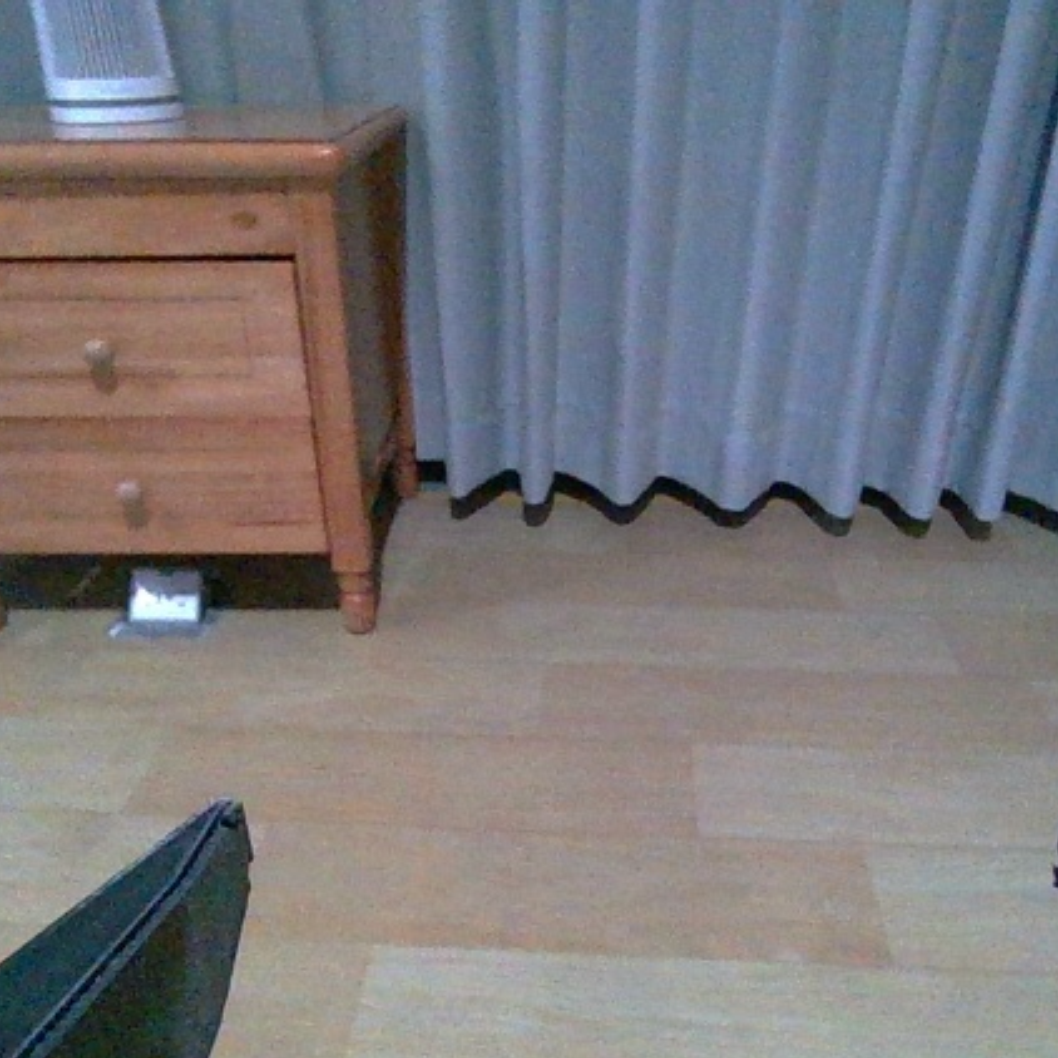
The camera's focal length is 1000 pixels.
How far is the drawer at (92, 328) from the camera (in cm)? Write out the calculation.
Actual span ≈ 13.5 cm
Endpoints: (92, 264), (92, 414)
Apparent span = 414 - 264 = 150 px
Distance from the camera = focal length * actual span / apparent span = 1000 * 13.5 / 150 = 90.0 cm
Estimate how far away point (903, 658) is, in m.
1.09
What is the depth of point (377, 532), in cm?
130.7
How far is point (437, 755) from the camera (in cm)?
94.8
